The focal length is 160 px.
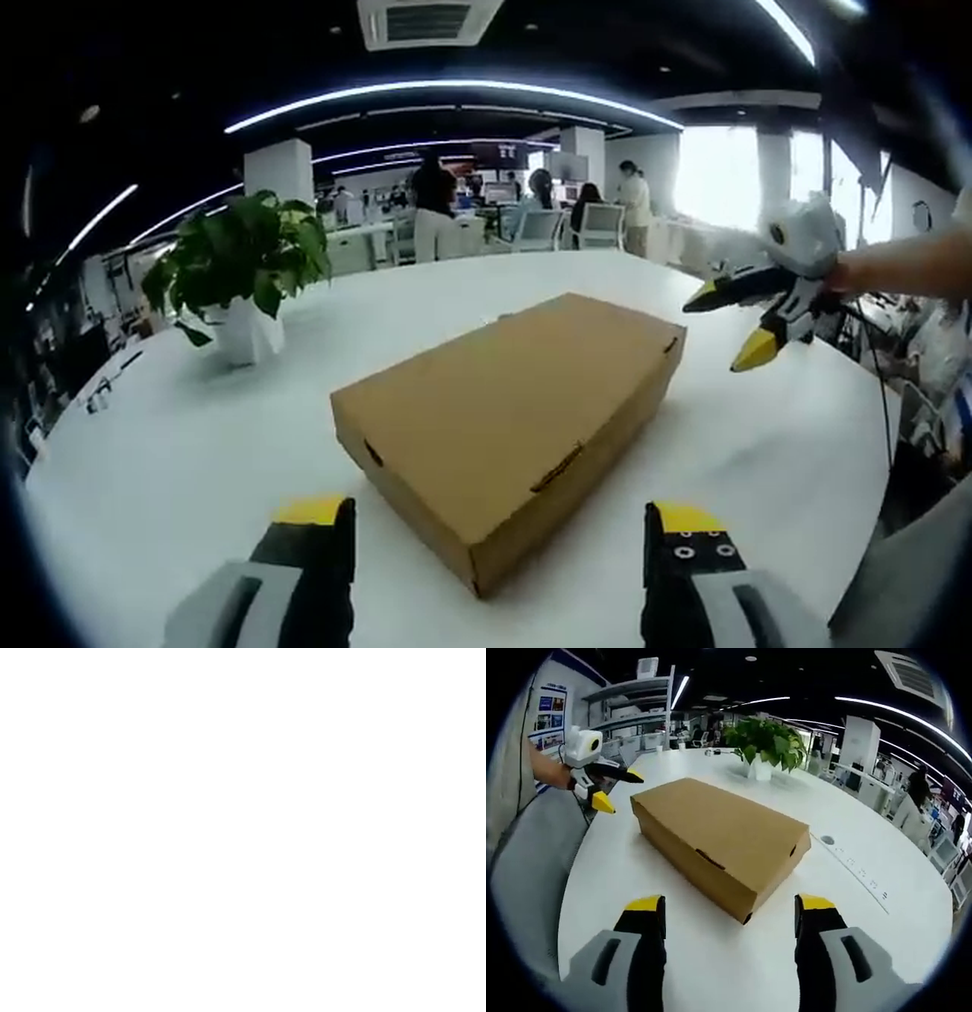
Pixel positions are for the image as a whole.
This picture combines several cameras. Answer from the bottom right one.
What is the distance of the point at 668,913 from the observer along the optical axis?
0.610 ft

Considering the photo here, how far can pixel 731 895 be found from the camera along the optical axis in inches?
6.38

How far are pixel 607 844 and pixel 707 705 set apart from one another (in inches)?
266.98

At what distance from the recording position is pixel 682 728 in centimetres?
508.4

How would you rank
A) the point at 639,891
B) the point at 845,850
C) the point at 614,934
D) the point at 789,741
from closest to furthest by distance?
1. the point at 614,934
2. the point at 639,891
3. the point at 845,850
4. the point at 789,741

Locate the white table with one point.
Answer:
[887,909]

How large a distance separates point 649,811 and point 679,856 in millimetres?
89

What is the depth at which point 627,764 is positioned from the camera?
0.94 meters

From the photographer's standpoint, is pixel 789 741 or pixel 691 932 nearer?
pixel 691 932

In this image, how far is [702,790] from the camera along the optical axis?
0.30 m

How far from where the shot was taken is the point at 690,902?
0.678 ft

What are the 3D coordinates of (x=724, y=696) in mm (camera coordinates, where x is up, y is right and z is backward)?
(5003, -195, -4627)

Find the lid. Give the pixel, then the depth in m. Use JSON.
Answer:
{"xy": [718, 820], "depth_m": 0.221}

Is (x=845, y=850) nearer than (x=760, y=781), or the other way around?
(x=845, y=850)

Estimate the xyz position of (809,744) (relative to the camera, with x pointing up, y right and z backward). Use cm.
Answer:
(323.9, 309.8, -503.9)

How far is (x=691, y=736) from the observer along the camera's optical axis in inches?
189.71

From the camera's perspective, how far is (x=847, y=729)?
11.232 ft

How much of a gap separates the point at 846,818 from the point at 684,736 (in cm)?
576.1

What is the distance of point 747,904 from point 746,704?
7.09 meters
